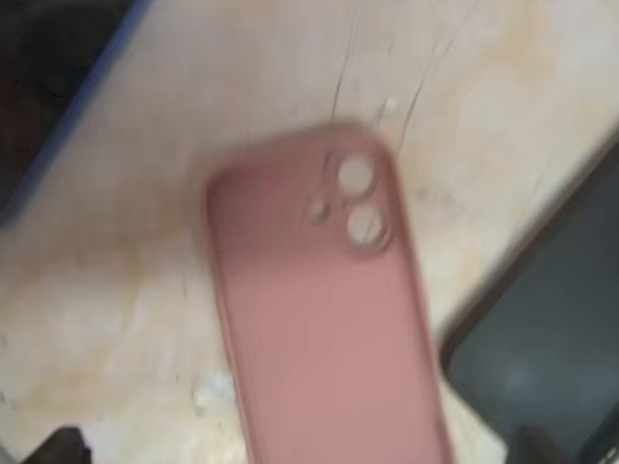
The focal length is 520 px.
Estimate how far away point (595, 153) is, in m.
0.205
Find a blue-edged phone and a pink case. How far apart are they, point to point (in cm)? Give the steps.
Blue-edged phone: pixel (11, 14), depth ~ 18.3 cm
Pink case: pixel (330, 347), depth ~ 19.7 cm
Difference in the image plane ~ 16.1 cm
Depth difference = 19.7 - 18.3 = 1.4 cm
Straight-line distance = sqrt(difference in the image plane**2 + depth difference**2) = sqrt(16.1**2 + 1.4**2) = 16.2 cm
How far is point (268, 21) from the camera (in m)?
0.196
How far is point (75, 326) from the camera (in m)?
0.190
